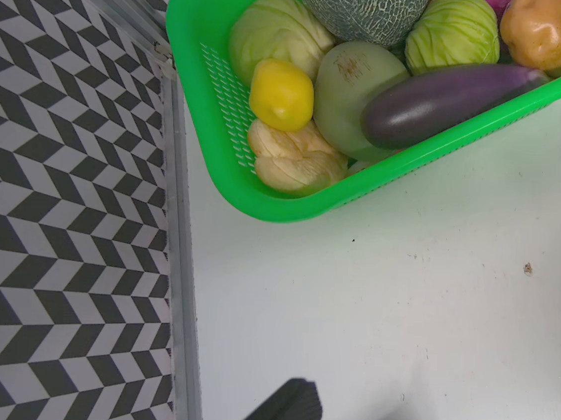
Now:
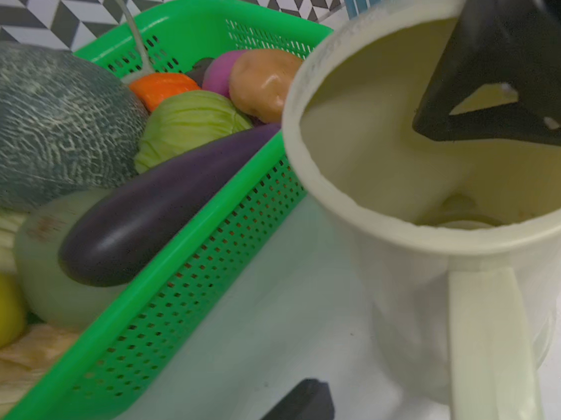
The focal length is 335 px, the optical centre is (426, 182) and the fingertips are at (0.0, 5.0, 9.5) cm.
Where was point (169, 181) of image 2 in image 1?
[441, 90]
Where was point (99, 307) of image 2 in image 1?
[365, 155]
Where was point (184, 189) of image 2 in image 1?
[448, 101]
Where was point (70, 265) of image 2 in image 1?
[365, 124]
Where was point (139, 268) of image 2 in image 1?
[403, 147]
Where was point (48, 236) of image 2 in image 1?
[349, 78]
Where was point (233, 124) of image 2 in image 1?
[491, 48]
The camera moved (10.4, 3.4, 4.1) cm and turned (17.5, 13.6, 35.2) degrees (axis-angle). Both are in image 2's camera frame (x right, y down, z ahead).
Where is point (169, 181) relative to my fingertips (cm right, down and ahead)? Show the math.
Match in image 1: (441, 90)
Lens distortion: small
With the camera's turn undone = (441, 90) rotated by (-17.5, -13.6, -35.2) degrees = (340, 220)
Disparity in x = 340 − 169 = 171 px
Pixels from centre = 340 − 426 = -86 px
Depth = (focal length × move right − pixels from centre × move ahead) ÷ disparity = (335 × 10.4 − (-86) × 4.1) ÷ 171 = (3484 − (-352.6)) ÷ 171 = 3836.6 ÷ 171 = 22.4 cm
Right of the camera = (x − centre x) × depth ÷ focal length = (169 − 426) × 22.4 ÷ 335 = -17.2 cm
Down from the camera = (y − centre y) × depth ÷ focal length = (181 − 182) × 22.4 ÷ 335 = -0.1 cm
Offset = (right, down, depth) − fingertips = (-17.2, -0.1, 22.4) − (0.0, 5.0, 9.5) = (-17.2, -5.1, 12.9) cm
Is that point where the fingertips would close? no
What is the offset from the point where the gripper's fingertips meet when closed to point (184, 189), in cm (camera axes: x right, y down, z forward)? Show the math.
Match in image 1: (448, 101)
Lens distortion: small
With the camera's turn undone = (448, 101) rotated by (-17.5, -13.6, -35.2) degrees = (352, 225)
Disparity in x = 352 − 184 = 168 px
Pixels from centre = 352 − 426 = -74 px
Depth = (focal length × move right − pixels from centre × move ahead) ÷ disparity = (335 × 10.4 − (-74) × 4.1) ÷ 168 = (3484 − (-303.4)) ÷ 168 = 3787.4 ÷ 168 = 22.5 cm
Right of the camera = (x − centre x) × depth ÷ focal length = (184 − 426) × 22.5 ÷ 335 = -16.3 cm
Down from the camera = (y − centre y) × depth ÷ focal length = (189 − 182) × 22.5 ÷ 335 = 0.5 cm
Offset = (right, down, depth) − fingertips = (-16.3, 0.5, 22.5) − (0.0, 5.0, 9.5) = (-16.3, -4.5, 13.0) cm
Is that point where the fingertips would close? no
